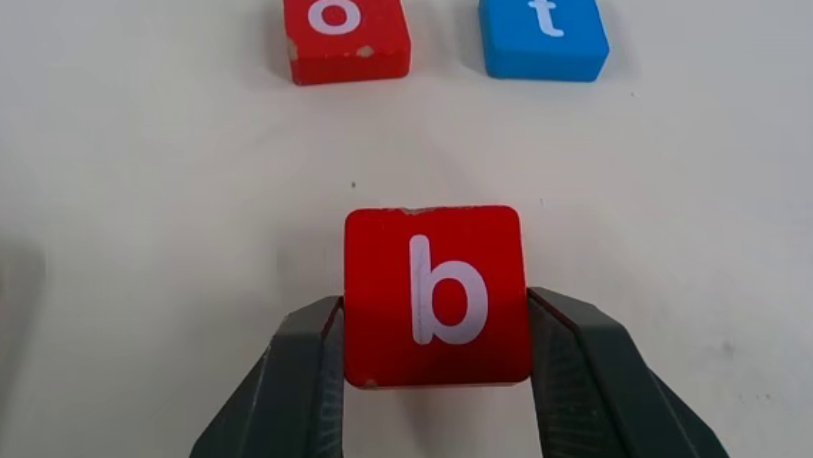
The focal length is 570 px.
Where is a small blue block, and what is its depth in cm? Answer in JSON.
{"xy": [542, 27], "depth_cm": 15.1}
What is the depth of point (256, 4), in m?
0.166
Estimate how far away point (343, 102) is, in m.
0.151
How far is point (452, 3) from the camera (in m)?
0.169
